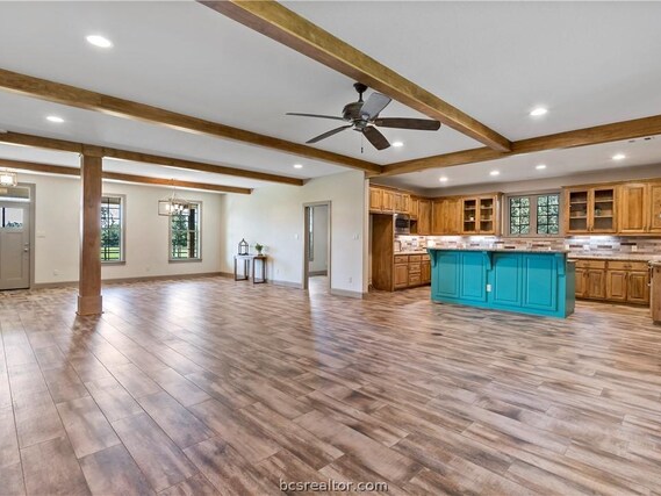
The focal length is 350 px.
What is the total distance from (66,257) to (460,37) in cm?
987

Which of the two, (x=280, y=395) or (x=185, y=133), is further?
(x=185, y=133)

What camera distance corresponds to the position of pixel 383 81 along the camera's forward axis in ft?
9.80

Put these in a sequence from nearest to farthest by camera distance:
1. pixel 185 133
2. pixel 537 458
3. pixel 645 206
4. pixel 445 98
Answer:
pixel 537 458, pixel 445 98, pixel 185 133, pixel 645 206

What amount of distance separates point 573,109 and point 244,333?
4765mm

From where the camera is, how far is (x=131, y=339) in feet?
14.2

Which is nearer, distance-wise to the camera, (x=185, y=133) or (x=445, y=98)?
(x=445, y=98)

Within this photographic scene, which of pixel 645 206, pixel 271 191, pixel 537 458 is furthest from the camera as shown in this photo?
pixel 271 191

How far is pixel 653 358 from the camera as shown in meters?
3.69

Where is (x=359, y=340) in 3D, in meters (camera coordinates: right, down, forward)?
(0.36, 1.13, 4.31)

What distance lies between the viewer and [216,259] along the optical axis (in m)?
11.6

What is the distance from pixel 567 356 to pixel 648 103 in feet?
9.43

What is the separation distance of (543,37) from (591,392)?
2.81m

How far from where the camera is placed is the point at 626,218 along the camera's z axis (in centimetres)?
689

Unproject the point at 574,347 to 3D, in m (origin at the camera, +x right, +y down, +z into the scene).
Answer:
(2.80, 1.15, 4.04)

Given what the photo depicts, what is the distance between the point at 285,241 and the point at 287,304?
3.06 m

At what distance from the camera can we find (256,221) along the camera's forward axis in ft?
34.0

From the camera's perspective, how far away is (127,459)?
6.58ft

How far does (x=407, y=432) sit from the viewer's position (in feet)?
7.50

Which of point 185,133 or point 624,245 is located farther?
point 624,245

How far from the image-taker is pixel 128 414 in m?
2.51

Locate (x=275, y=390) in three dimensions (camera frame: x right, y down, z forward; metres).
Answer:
(-0.45, 1.17, 2.90)

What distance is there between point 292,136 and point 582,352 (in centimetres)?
453
